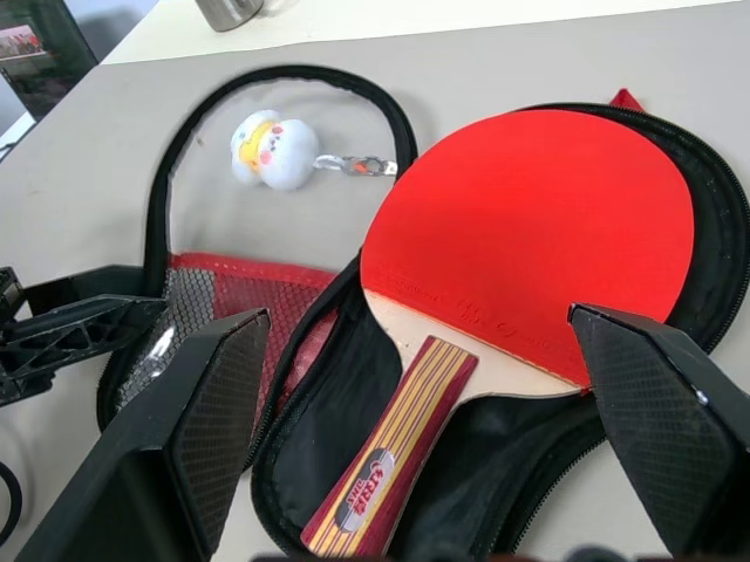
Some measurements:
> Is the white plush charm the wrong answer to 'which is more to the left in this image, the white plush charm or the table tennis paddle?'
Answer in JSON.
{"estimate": "no"}
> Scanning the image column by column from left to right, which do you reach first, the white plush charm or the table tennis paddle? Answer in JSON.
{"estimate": "the white plush charm"}
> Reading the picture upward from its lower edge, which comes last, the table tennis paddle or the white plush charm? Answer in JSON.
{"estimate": "the white plush charm"}
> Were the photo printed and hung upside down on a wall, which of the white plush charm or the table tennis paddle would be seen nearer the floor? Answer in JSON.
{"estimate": "the white plush charm"}
